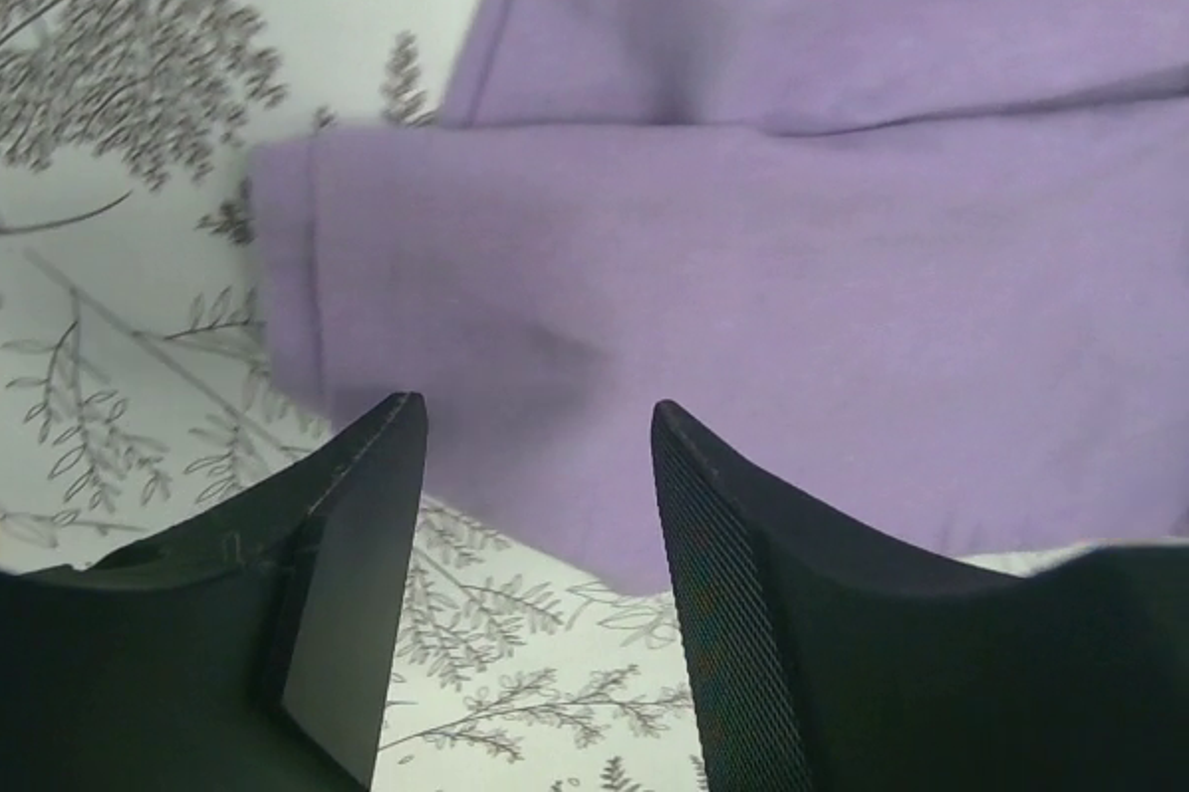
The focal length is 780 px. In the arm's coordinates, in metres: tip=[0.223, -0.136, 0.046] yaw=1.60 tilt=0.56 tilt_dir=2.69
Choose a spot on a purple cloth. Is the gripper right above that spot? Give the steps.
Purple cloth: pixel (806, 155)
Spot straight below the gripper: (495, 353)
Gap right in the picture ≈ 0.069 m
Gap up in the picture ≈ 0.042 m
Picture right, in the arm's axes = (cos(yaw), sin(yaw)) = (cos(1.60), sin(1.60)) = (-0.029, 1.000)
Picture up, in the arm's axes = (-sin(yaw), cos(yaw)) = (-1.000, -0.029)
Move = gap right · picture right + gap up · picture up = 0.069 · (-0.029, 1.000) + 0.042 · (-1.000, -0.029) = (-0.044, 0.068) m
New position = tip + move = (0.223, -0.136) + (-0.044, 0.068) = (0.179, -0.068) m
Distance to move = √((-0.044)² + 0.068²) = 0.081 m
Lined up (within 0.02 m)? 0.081 ≥ 0.02, so no
